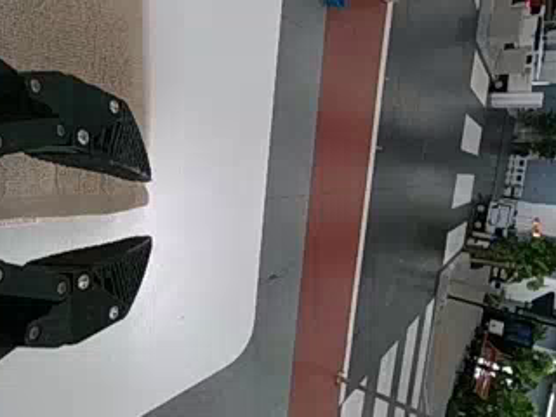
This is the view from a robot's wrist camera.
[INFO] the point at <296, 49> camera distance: 1.83 m
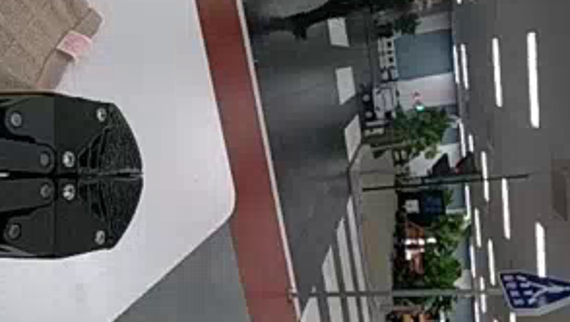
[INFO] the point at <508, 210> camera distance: 8.05 m
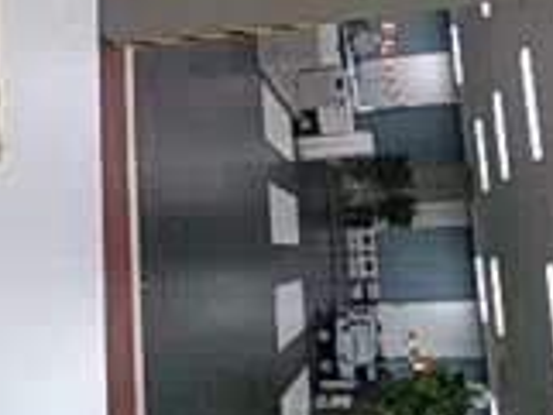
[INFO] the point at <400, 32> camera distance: 12.03 m
